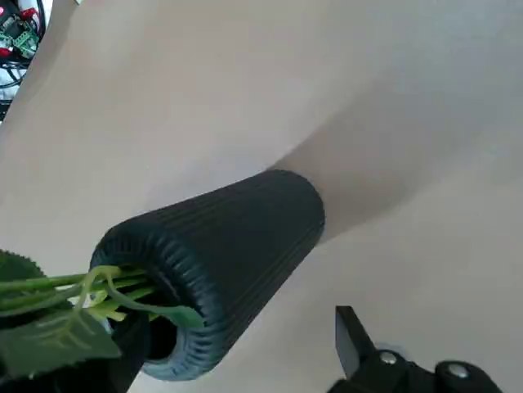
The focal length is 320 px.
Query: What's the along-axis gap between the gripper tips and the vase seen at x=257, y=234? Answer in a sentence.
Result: Only counting the approach direction, the vase seen at x=257, y=234 is forward of the fingertip plane by 1.7 inches.
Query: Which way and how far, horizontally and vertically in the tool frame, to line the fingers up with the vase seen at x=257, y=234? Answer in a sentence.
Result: Aligning the claw with the vase seen at x=257, y=234 in the gripper frame takes 0.2 inches to the right and 1.1 inches up.
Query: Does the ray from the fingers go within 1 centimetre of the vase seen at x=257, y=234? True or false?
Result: False.
